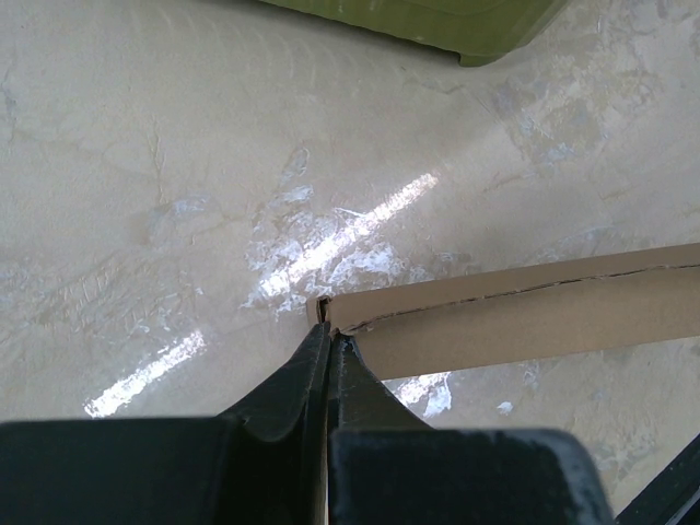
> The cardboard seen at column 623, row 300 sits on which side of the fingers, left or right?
Relative to the gripper, the cardboard seen at column 623, row 300 is on the right.
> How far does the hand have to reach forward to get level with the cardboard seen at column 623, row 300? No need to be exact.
The axial distance from the jaws to the cardboard seen at column 623, row 300 is 17 mm.
